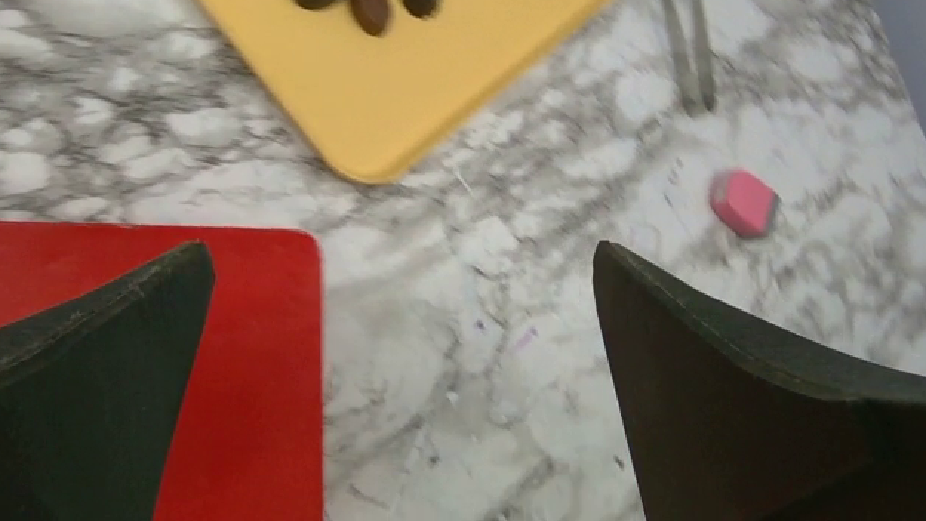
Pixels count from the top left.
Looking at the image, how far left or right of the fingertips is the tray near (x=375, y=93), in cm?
2.6 centimeters left
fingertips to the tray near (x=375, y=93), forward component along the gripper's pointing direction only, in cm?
about 21.9 centimeters
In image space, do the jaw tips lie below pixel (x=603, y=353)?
no
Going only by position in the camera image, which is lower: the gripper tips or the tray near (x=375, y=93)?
the gripper tips
